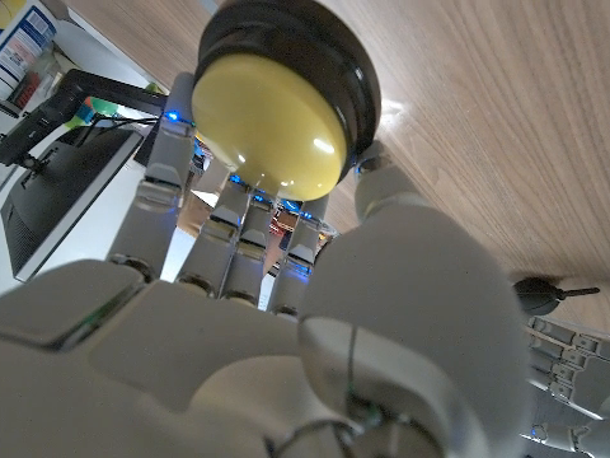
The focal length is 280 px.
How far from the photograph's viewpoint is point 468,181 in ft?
1.130

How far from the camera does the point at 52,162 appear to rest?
2.422 ft

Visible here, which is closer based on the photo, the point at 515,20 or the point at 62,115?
the point at 515,20

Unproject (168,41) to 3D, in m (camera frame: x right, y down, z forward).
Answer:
(-0.186, -0.234, 0.377)

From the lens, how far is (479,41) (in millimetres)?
211

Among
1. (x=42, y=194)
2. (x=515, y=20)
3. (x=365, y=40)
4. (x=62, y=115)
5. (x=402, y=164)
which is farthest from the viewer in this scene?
(x=42, y=194)

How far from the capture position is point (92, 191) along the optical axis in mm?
594

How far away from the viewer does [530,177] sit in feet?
0.975

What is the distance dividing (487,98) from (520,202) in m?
0.151

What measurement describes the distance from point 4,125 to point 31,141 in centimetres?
104.0

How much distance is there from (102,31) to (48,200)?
1.351 feet

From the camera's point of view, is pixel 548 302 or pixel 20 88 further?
pixel 20 88

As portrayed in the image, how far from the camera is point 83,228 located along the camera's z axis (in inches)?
71.65

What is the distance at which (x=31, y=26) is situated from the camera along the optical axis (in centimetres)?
59.8

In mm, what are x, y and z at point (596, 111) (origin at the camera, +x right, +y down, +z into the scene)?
(211, -78, 218)

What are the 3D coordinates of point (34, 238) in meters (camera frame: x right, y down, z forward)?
(-0.573, 0.019, 0.566)

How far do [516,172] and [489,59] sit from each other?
0.430ft

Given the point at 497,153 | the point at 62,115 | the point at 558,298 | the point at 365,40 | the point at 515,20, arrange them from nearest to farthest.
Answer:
the point at 515,20
the point at 365,40
the point at 497,153
the point at 558,298
the point at 62,115

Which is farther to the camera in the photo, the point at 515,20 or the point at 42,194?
the point at 42,194

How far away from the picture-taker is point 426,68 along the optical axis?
0.806 feet

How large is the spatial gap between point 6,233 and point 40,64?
0.398 m

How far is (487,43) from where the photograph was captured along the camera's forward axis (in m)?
0.209

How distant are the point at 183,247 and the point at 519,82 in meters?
1.953
